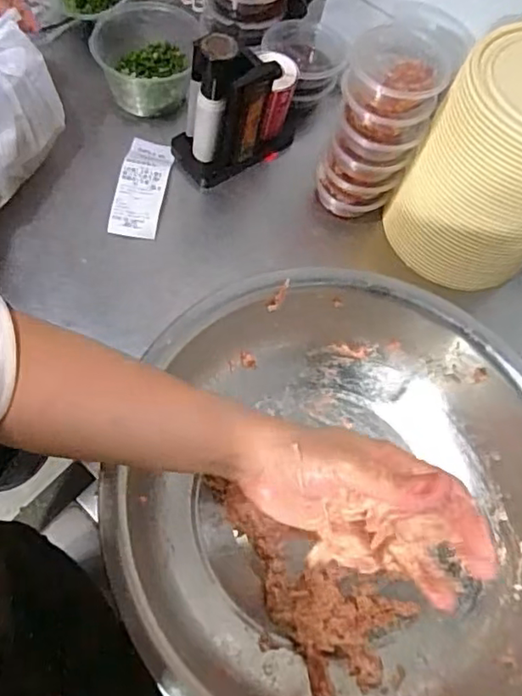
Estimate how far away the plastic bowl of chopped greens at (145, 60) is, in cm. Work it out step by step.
Endpoints: (146, 1), (146, 120)
True span ~ 15.3 cm
Span in pixels = 120 - 1 = 119 px
Focal length ~ 590 px
Depth = focal length * true span / span in pixels = 590 * 15.3 / 119 = 75.9 cm
